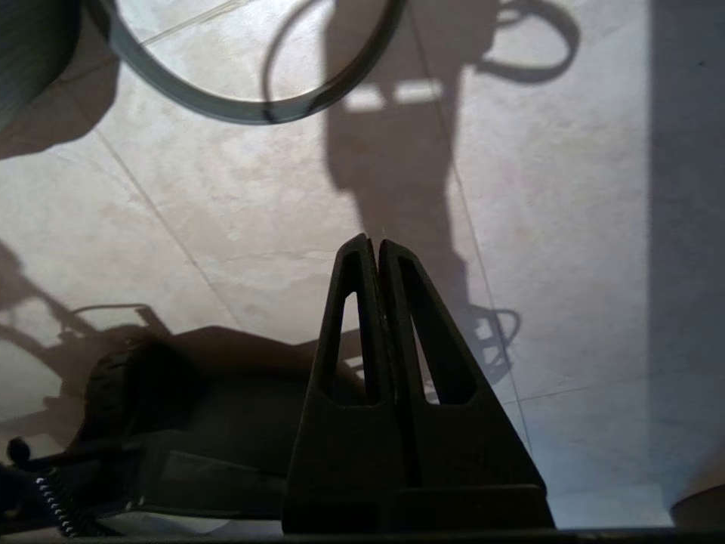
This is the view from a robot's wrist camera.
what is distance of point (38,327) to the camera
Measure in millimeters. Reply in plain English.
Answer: Approximately 623 millimeters.
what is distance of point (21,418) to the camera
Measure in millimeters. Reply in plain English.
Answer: Approximately 760 millimeters.
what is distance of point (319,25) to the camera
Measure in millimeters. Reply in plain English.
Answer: Approximately 394 millimeters.
